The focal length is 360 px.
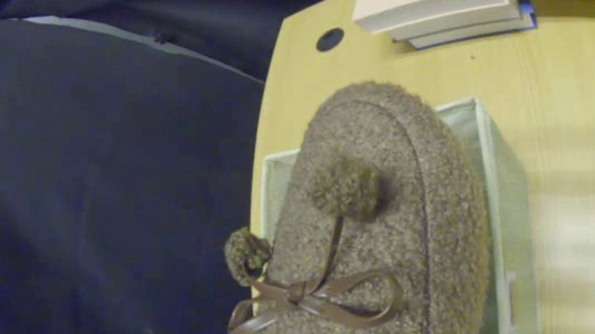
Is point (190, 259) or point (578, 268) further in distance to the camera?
point (190, 259)

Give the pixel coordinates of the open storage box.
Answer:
(509, 220)

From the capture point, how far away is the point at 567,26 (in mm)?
335

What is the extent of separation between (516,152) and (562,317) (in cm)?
20.7

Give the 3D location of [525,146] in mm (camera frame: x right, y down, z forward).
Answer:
(231, -36, 326)

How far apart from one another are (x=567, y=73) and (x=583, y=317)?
0.32 m

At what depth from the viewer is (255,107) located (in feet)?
3.49

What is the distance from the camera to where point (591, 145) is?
0.904 ft

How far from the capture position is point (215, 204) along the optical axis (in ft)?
3.30

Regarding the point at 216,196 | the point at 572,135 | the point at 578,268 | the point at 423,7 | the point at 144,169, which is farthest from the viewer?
the point at 216,196

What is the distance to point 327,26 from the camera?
2.163 ft

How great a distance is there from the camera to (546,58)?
13.48 inches

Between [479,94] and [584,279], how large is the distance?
0.27 m

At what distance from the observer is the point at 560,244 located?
26.9 centimetres

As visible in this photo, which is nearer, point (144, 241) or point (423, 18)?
point (423, 18)

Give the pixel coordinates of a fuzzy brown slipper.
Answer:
(372,265)

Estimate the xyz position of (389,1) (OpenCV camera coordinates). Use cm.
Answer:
(7.9, -22.8, 37.3)

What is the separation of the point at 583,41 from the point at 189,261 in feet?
3.34

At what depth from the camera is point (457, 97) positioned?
403 millimetres
